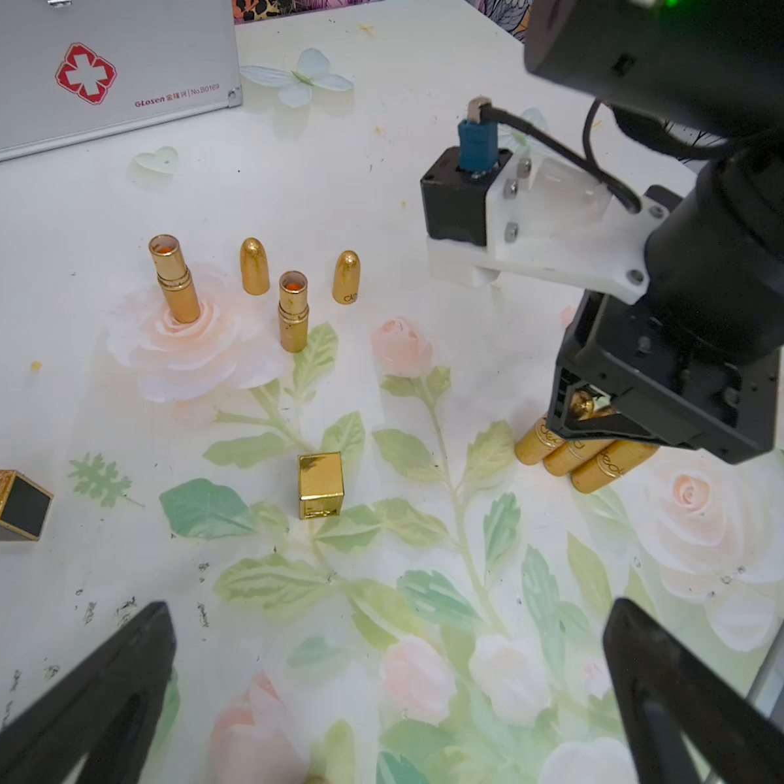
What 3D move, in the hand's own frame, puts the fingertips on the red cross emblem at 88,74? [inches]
Move the gripper 9.2 inches left, 5.1 inches up and 13.3 inches forward.
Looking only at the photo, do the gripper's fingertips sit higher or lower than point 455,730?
The gripper's fingertips are higher in the photo.
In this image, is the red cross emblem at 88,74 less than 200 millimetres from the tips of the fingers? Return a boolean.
False
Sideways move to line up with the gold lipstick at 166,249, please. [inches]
Roughly 5.4 inches left.
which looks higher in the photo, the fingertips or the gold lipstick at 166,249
The gold lipstick at 166,249 is higher in the photo.
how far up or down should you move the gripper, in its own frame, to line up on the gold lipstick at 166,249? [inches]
The gripper's vertical error to the gold lipstick at 166,249, expressed in its own frame, is 1.3 inches up.
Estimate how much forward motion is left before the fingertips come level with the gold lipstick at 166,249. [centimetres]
About 20.5 centimetres along the axis.
